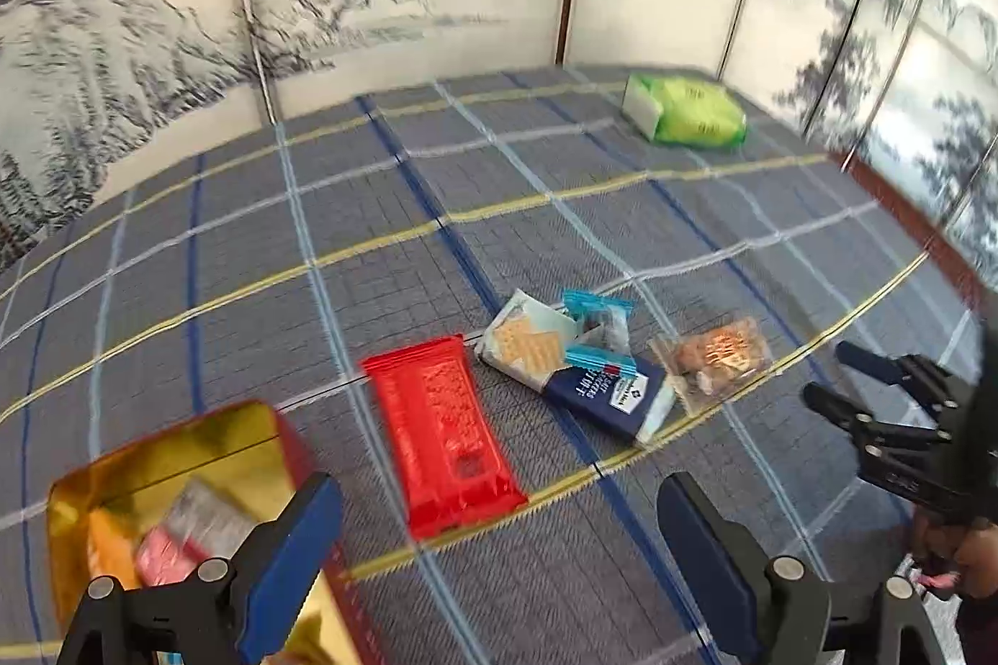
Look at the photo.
- If the red snack packet @ [457, 477] were nudged slightly to the left from the camera's view, would the red snack packet @ [457, 477] and the green packet @ [673, 110] end up closer together or further apart?
- further apart
- Scanning the image right to left, which of the green packet @ [673, 110] or the red snack packet @ [457, 477] would the arm reach last?
- the red snack packet
- Would the red snack packet @ [457, 477] need a longer hook than the green packet @ [673, 110] to pull it in to the camera?
- no
- Ranking the objects by how close they appear to the image's bottom edge, closest first, does the red snack packet @ [457, 477] rank above the green packet @ [673, 110]?
- yes
